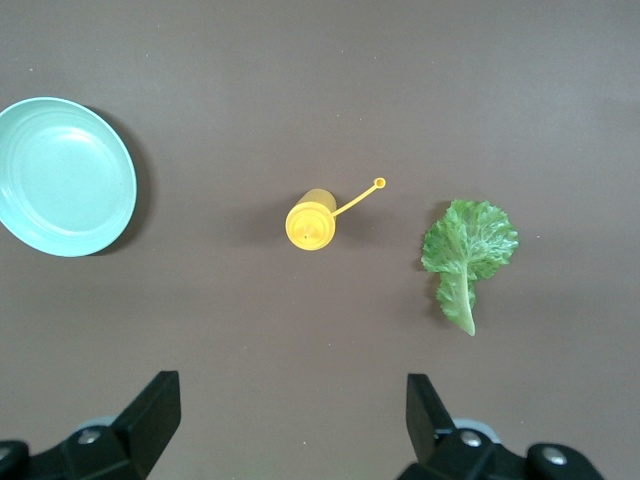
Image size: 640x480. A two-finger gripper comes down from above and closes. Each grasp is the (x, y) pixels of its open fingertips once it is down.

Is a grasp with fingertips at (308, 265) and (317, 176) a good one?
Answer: Yes

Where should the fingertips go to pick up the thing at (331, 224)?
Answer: [[307, 179], [329, 259]]

